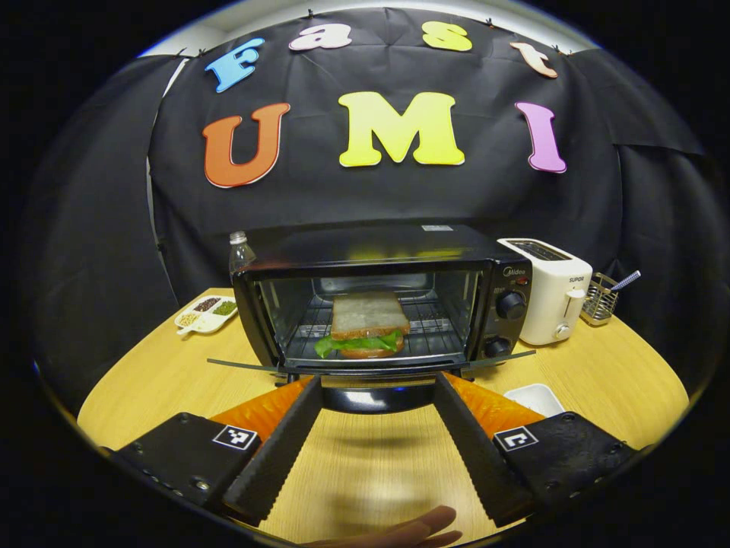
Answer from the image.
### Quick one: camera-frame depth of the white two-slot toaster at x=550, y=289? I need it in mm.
264 mm

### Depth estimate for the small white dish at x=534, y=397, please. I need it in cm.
19.4 cm

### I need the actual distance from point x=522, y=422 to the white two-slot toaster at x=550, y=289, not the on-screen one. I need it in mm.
276 mm

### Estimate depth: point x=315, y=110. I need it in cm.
51.8 cm

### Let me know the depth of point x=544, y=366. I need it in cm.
26.1 cm

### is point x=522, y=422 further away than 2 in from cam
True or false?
true

